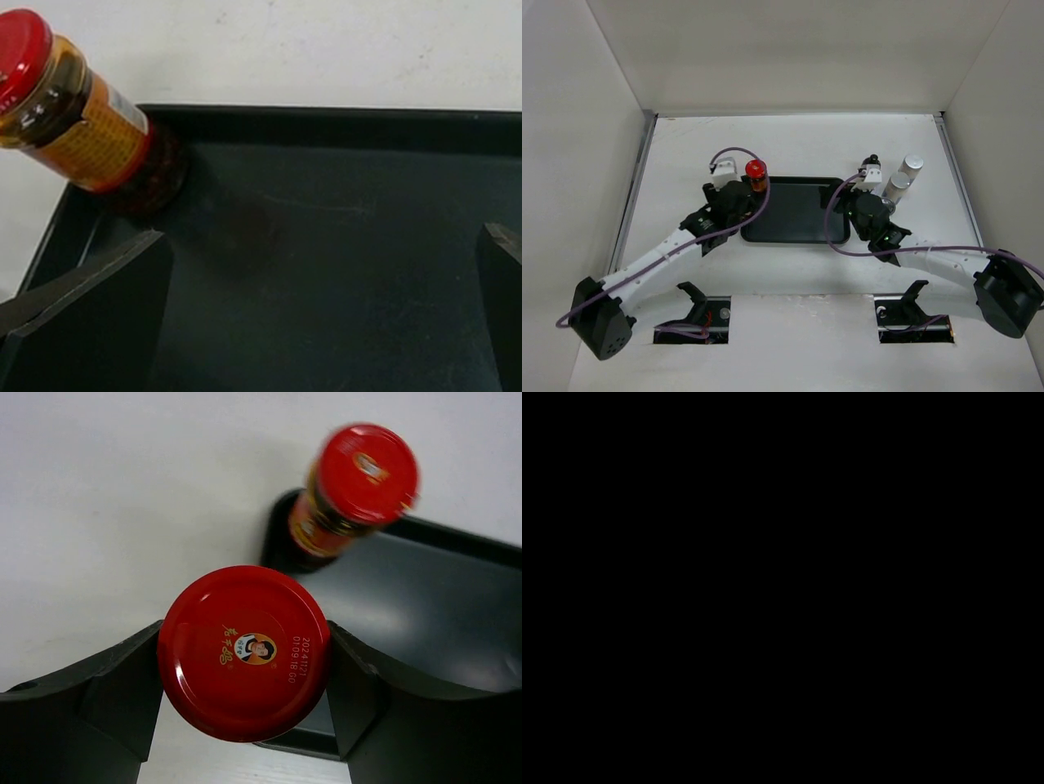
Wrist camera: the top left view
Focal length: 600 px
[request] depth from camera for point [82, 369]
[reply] I'd say 10.5 cm.
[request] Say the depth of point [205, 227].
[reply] I'd estimate 37.8 cm.
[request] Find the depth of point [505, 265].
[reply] Point [505, 265] sits about 11.8 cm away.
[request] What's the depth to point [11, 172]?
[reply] I'd say 49.2 cm.
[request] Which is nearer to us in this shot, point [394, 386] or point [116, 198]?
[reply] It's point [394, 386].
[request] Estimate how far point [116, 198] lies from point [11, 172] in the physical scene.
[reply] About 15.6 cm.
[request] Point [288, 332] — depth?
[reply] The depth is 32.2 cm.
